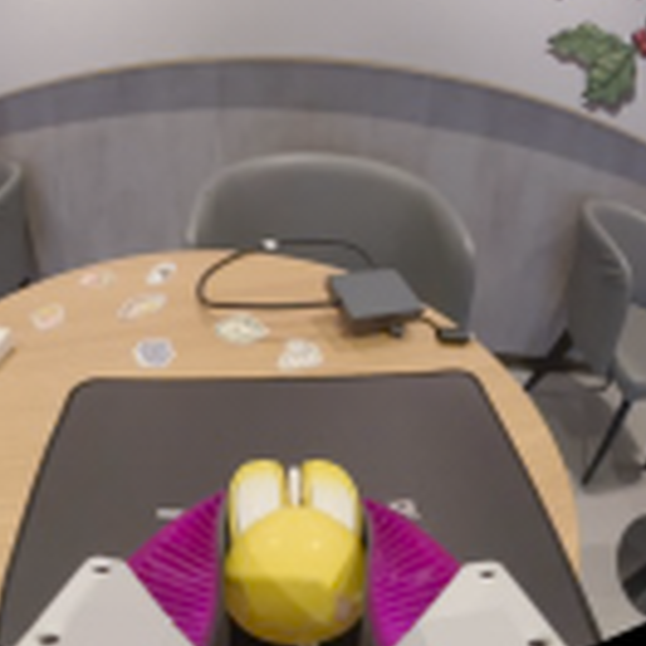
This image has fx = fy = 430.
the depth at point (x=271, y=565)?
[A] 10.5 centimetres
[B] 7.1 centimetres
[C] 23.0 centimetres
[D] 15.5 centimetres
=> A
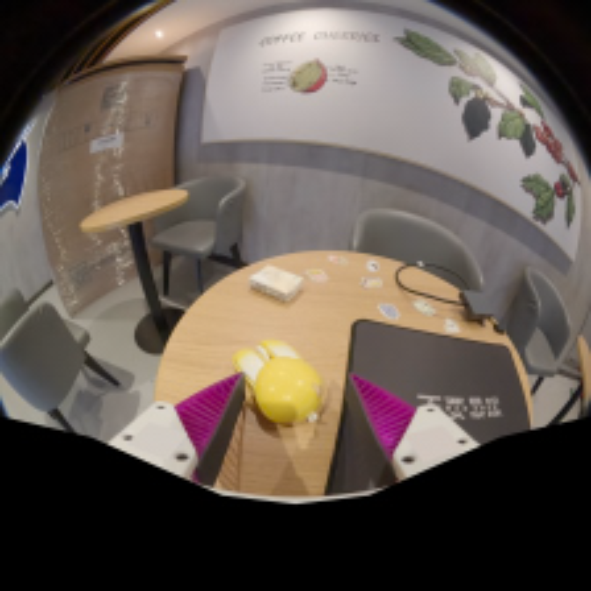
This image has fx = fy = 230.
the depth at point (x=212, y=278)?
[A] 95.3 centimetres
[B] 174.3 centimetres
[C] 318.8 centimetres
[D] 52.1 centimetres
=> B
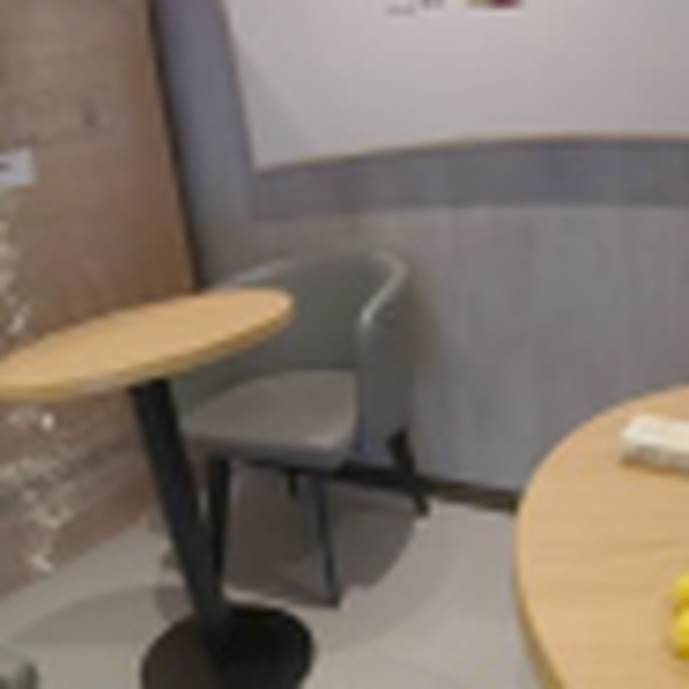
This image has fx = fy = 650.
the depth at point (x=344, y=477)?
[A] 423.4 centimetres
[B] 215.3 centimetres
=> B
